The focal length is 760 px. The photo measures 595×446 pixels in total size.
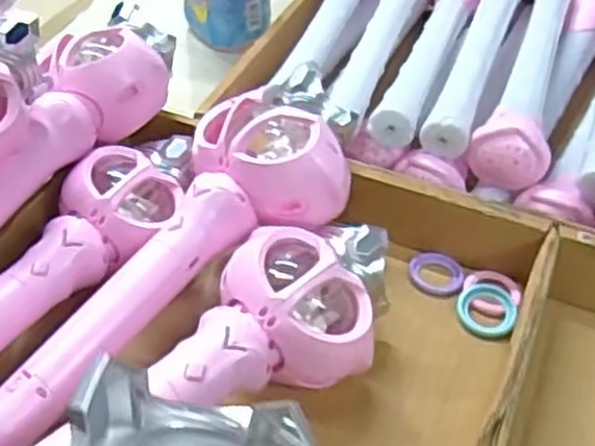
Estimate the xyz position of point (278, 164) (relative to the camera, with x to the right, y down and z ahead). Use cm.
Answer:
(-1.4, -4.0, 50.4)

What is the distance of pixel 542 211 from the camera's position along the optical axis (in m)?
0.569

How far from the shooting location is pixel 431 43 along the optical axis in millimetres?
702

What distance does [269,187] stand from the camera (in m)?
0.508

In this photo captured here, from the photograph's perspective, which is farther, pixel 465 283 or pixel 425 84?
pixel 425 84

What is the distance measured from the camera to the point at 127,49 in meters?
0.532

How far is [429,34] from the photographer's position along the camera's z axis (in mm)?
717

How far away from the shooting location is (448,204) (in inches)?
22.10

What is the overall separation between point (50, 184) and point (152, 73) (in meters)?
0.113

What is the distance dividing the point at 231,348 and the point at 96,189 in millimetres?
157

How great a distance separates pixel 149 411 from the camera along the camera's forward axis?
0.200 metres

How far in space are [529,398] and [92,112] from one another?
347mm

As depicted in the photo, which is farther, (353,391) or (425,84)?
(425,84)

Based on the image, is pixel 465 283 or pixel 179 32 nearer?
pixel 465 283

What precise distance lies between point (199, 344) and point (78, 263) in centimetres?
10.9

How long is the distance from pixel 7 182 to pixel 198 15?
0.356 m

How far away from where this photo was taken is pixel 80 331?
464mm

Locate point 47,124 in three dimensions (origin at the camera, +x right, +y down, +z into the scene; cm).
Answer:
(-17.6, -6.9, 51.4)

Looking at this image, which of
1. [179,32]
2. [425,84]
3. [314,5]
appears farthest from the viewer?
[179,32]

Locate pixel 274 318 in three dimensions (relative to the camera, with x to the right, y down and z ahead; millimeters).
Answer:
(-16, 54, 454)

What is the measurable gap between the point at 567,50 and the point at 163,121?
367 mm

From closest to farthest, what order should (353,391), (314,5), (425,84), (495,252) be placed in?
1. (353,391)
2. (495,252)
3. (425,84)
4. (314,5)

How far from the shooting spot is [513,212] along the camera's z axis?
558 millimetres
